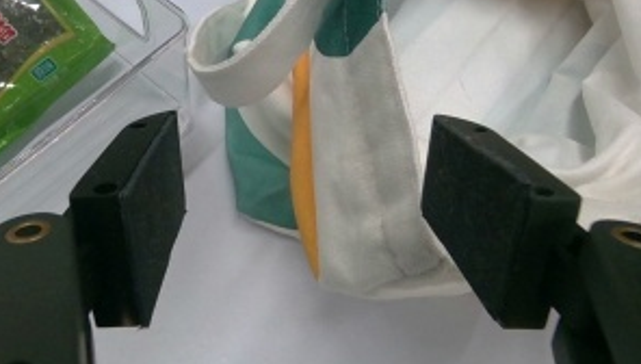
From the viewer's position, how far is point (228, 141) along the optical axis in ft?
0.84

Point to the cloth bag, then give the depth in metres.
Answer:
(486,42), 0.334 metres

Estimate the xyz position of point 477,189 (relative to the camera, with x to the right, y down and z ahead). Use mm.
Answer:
(30, 1, 95)

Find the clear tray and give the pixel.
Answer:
[139,5]

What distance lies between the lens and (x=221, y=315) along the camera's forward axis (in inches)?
8.72

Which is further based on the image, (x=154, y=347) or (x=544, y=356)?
(x=544, y=356)

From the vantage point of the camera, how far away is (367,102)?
0.16 m

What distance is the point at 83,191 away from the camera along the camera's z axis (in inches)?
2.93

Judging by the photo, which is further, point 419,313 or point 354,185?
point 419,313

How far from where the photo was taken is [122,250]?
0.08 metres

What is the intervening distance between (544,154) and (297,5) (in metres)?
0.15

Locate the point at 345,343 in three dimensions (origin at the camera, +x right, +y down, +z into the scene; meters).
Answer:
(0.011, 0.076, 0.227)

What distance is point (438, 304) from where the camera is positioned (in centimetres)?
24.5

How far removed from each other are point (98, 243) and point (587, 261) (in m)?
0.08

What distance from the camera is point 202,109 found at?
26.8 cm

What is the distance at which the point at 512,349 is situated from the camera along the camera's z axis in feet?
0.80

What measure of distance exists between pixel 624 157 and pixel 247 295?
0.604 feet

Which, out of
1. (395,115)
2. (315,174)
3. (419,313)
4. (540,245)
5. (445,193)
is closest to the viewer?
(540,245)

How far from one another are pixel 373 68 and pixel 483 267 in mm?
80
